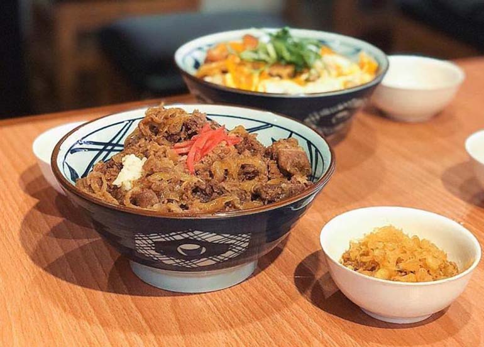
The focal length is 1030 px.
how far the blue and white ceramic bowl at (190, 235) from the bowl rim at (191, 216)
1.6 cm.
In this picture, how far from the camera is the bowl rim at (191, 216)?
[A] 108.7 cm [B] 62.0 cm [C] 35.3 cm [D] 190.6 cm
B
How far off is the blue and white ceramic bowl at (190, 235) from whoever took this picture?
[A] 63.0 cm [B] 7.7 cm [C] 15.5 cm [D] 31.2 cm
A
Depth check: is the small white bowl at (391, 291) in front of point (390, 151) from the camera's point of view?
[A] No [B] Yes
B
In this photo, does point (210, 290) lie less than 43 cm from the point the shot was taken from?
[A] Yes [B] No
B
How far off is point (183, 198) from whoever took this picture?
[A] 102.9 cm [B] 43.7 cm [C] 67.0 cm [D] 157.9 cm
C
